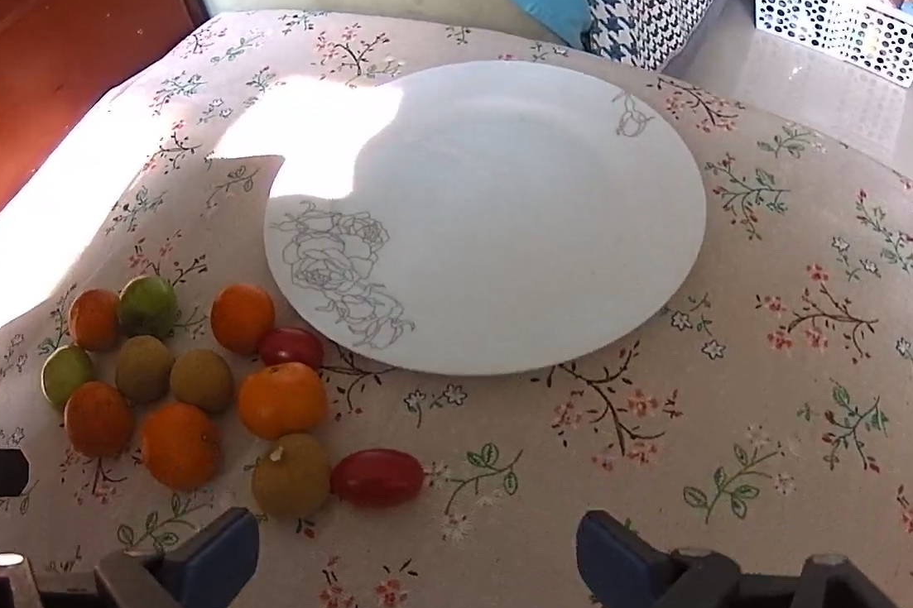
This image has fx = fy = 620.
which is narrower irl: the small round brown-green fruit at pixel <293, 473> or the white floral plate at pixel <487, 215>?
small round brown-green fruit

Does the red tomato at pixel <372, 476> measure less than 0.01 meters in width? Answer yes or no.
no

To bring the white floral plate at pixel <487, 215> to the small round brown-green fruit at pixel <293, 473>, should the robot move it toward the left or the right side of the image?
left

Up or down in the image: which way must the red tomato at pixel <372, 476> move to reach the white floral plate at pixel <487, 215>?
up

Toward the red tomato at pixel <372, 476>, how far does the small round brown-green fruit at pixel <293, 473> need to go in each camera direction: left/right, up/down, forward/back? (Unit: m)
right by 0.03, then down by 0.00, then forward by 0.00

